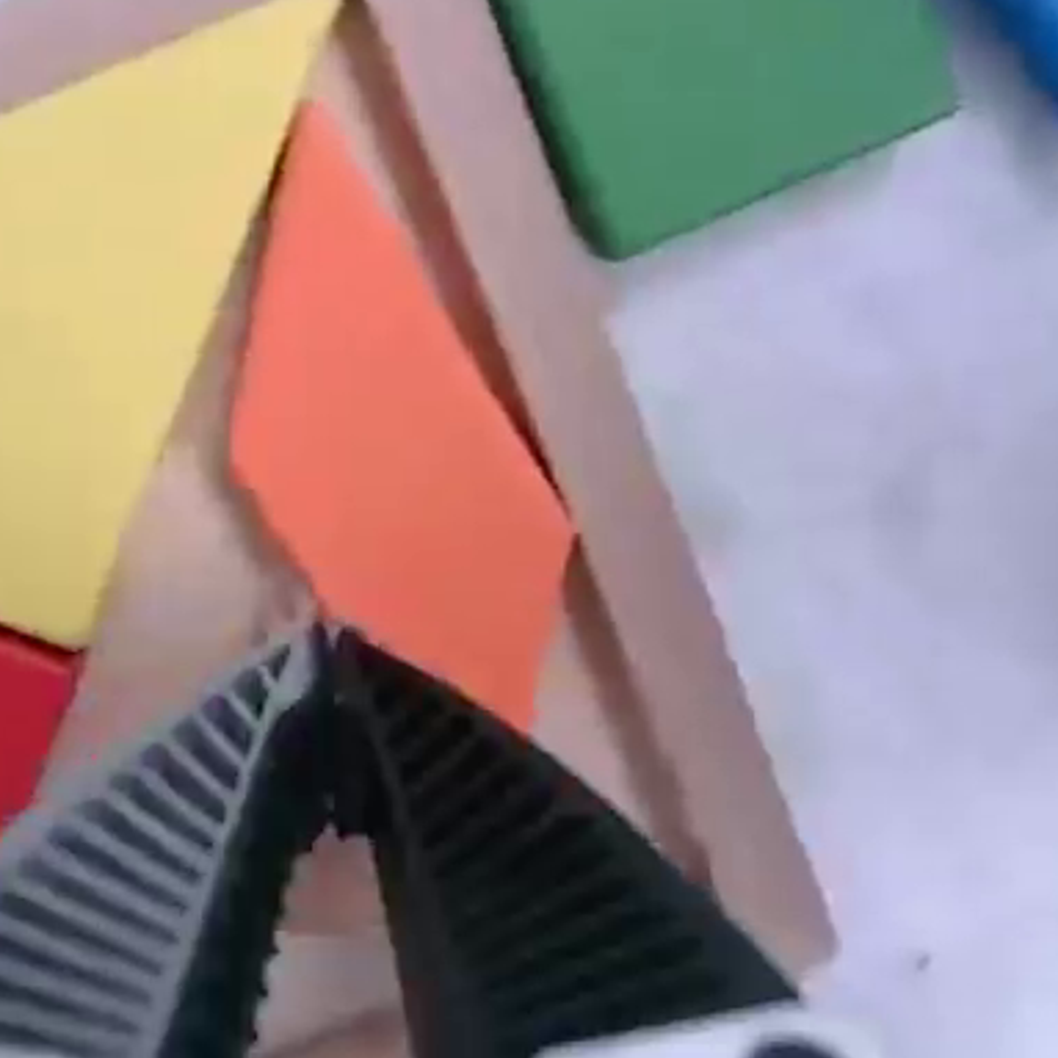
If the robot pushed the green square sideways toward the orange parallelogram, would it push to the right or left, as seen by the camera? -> left
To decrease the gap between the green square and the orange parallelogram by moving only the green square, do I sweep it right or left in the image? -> left
